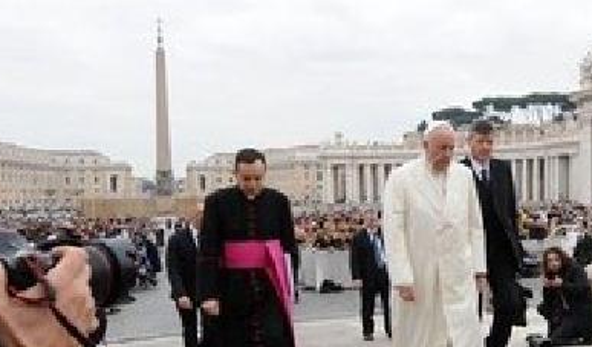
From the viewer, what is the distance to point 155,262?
77.1ft

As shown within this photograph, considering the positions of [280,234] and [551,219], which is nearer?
[280,234]

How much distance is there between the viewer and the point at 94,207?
2948 inches

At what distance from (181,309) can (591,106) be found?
2262 inches

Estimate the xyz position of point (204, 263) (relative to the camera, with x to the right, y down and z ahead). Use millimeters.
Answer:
(-614, 606, 6015)

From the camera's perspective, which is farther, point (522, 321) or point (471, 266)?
point (522, 321)

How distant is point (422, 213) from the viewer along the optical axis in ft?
19.8

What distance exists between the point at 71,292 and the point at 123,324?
1348 cm

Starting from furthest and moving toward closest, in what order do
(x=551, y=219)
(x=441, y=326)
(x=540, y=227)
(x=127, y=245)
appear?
1. (x=551, y=219)
2. (x=540, y=227)
3. (x=441, y=326)
4. (x=127, y=245)

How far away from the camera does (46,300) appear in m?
1.47

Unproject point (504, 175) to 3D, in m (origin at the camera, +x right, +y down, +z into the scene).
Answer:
(1.67, 0.01, 7.20)

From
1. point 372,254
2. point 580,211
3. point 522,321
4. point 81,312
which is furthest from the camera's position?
point 580,211

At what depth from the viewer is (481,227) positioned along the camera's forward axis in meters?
6.26

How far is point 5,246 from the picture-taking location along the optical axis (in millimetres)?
1555

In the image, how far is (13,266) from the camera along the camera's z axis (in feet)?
4.85

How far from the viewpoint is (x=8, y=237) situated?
161 cm

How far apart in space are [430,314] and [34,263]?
4677mm

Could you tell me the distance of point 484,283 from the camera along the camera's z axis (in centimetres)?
642

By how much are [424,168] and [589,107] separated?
59044mm

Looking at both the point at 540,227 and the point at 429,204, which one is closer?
the point at 429,204

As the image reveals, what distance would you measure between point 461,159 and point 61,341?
6.08m

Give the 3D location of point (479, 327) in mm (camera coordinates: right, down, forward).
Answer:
(1211, 1019, 5869)

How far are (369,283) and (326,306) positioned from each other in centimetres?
476
